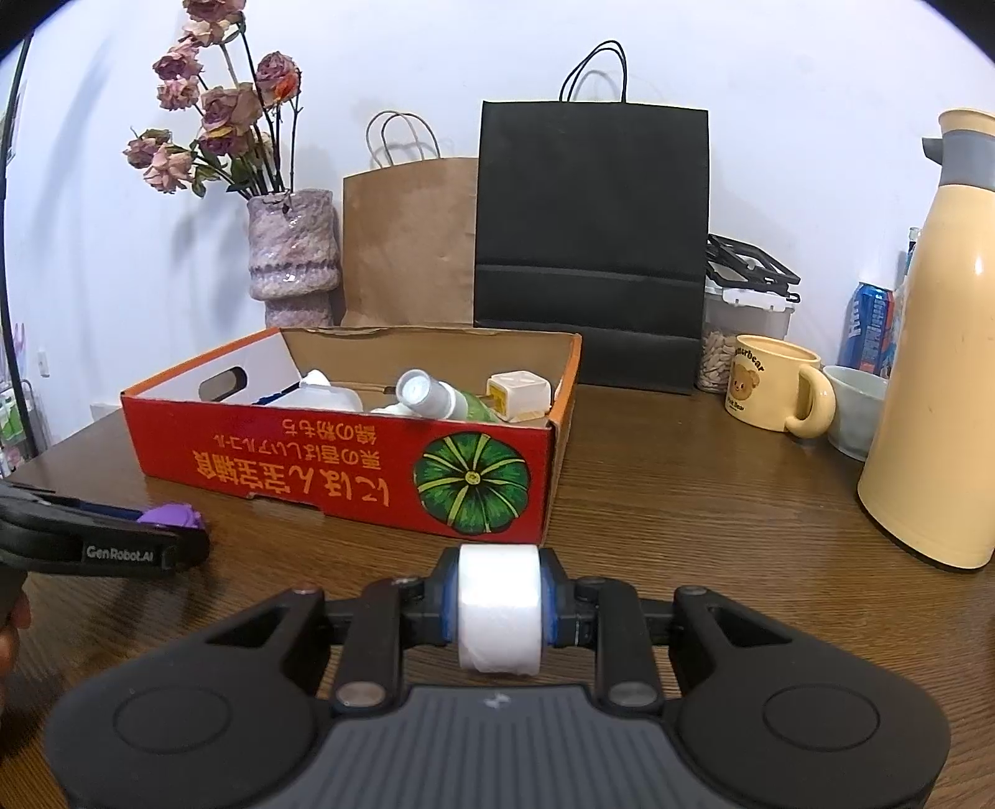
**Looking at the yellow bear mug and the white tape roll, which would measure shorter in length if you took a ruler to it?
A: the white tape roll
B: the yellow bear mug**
A

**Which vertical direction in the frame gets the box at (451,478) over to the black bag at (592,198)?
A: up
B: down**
A

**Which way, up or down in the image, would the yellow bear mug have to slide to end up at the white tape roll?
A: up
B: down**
B

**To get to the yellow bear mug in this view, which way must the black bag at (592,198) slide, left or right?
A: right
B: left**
A

